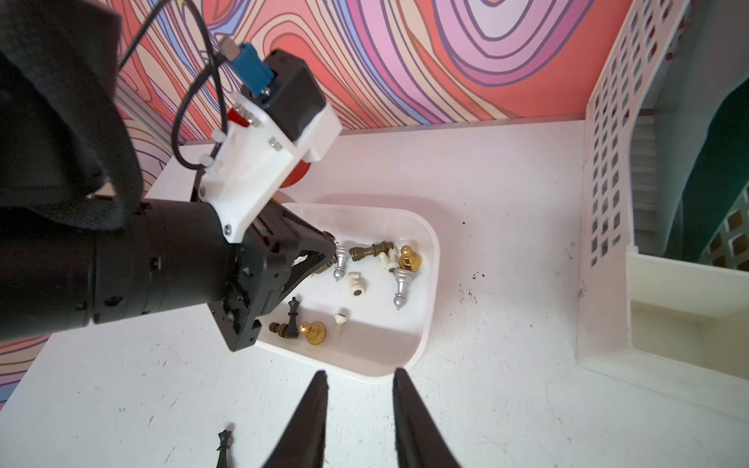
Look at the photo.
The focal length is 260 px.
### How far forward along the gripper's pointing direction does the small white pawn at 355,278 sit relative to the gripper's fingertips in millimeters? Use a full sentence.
In the gripper's forward direction, the gap from the tips to the small white pawn at 355,278 measures 218 mm.

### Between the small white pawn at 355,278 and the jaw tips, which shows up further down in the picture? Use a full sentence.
In the picture, the jaw tips appear further down.

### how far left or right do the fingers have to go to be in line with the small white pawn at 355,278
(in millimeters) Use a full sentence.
Lining my fingers up with the small white pawn at 355,278 takes a sideways move of 11 mm left.

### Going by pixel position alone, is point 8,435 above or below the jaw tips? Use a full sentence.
In the shot, point 8,435 is below the jaw tips.

